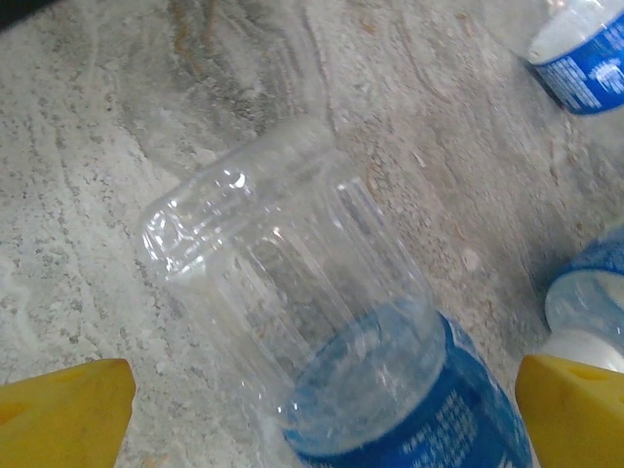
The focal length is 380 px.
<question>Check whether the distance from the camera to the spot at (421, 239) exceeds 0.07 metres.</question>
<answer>yes</answer>
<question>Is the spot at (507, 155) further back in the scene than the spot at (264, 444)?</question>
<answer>yes</answer>
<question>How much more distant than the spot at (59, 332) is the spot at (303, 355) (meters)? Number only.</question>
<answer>0.028</answer>
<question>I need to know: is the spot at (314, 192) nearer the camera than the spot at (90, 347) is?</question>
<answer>no</answer>
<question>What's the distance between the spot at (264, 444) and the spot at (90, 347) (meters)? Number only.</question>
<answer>0.067</answer>
